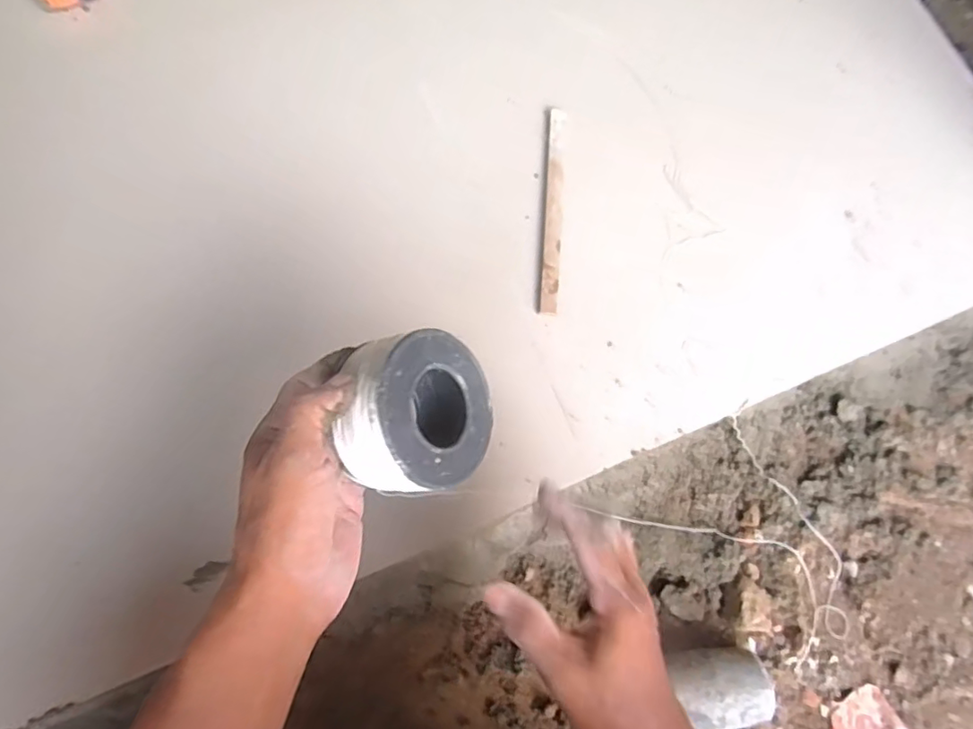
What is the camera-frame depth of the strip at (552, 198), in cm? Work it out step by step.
Opposite edges: (558, 108), (547, 314)
Real span across the view ≈ 20.8 cm
Span in pixels = √((558 - 547)² + (314 - 108)²) = 206 px
Focal length ≈ 570 px
Depth = focal length × real span / span in pixels = 570 × 20.8 / 206 = 57.6 cm
